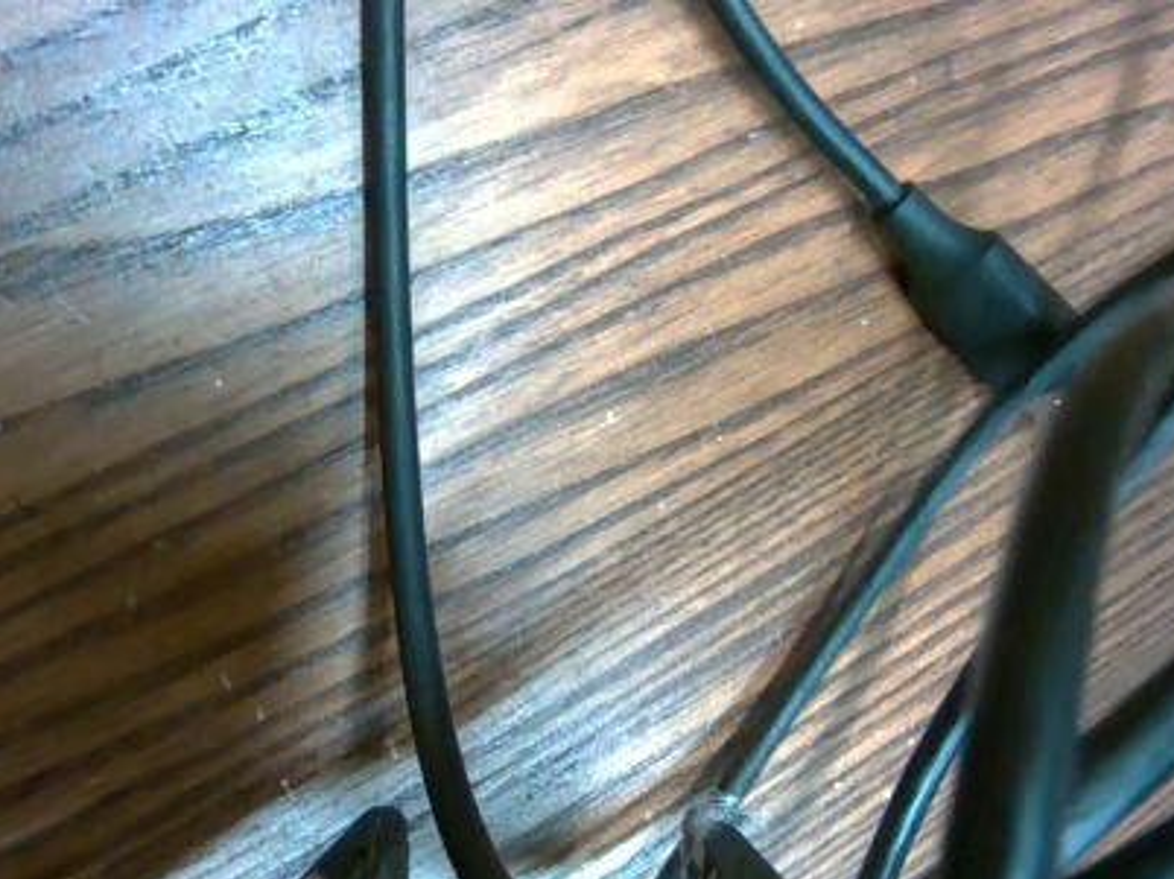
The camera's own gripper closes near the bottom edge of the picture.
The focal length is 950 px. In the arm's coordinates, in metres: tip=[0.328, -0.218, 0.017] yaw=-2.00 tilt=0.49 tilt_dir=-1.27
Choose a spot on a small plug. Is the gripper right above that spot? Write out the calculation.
Small plug: pixel (997, 311)
Where the gripper would land: (481, 776)
Error right in the image ≈ 0.075 m
Error up in the image ≈ 0.059 m
Image right, in the arm's axes = (cos(yaw), sin(yaw)) = (cos(-2.00), sin(-2.00)) = (-0.416, -0.909)
Image up, in the arm's axes = (-sin(yaw), cos(yaw)) = (0.909, -0.416)
Move = error right * image right + error up * image up = 0.075 * (-0.416, -0.909) + 0.059 * (0.909, -0.416) = (0.022, -0.093) m
Target = tip + move = (0.328, -0.218) + (0.022, -0.093) = (0.350, -0.311) m
Length of the move = sqrt(0.022^2 + (-0.093)^2) = 0.096 m
Lined up (within 0.02 m)? 0.096 >= 0.02, so no
